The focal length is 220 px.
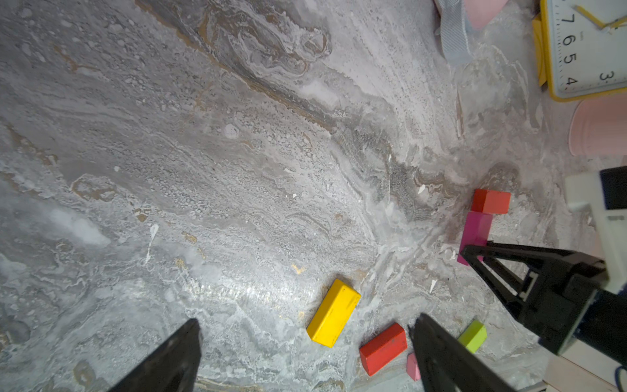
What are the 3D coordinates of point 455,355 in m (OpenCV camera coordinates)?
(0.047, 0.046, 0.070)

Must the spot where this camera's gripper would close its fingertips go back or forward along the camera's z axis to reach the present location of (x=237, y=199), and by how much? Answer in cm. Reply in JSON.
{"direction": "forward", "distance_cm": 8.0}

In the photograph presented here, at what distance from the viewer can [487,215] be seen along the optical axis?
0.274 metres

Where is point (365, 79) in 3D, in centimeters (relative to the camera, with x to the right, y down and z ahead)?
(5.2, -10.5, 20.2)

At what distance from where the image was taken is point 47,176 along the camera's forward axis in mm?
130

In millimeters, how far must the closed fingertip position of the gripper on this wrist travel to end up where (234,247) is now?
106

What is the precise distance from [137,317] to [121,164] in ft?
0.342

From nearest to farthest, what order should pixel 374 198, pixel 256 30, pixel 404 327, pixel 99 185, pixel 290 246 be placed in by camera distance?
1. pixel 99 185
2. pixel 256 30
3. pixel 290 246
4. pixel 374 198
5. pixel 404 327

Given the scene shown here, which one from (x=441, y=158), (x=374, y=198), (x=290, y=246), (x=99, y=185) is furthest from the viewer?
(x=441, y=158)

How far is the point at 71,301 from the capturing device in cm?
14.4

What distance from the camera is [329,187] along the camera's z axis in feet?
0.679

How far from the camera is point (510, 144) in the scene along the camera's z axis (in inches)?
12.27

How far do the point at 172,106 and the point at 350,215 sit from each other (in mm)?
170

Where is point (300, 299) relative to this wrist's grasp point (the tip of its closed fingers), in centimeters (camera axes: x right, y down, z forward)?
(-0.8, 4.1, 12.0)

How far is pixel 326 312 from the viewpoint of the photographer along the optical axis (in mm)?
216

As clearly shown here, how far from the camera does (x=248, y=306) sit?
0.639 feet

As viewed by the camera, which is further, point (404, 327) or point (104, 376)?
point (404, 327)

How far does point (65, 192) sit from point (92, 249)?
37 mm

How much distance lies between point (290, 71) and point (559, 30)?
0.362 m

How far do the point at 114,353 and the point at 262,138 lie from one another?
18.4cm

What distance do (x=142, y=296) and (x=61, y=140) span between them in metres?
0.106

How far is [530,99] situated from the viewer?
0.312 metres

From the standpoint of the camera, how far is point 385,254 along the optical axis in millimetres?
252

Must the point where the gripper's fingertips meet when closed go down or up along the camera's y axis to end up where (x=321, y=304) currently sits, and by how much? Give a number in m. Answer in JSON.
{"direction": "down", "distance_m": 0.048}

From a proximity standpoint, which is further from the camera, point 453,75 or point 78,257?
point 453,75

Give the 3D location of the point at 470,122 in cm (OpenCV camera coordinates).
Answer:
(19.9, -9.1, 27.0)

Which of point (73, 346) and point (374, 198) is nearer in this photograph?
point (73, 346)
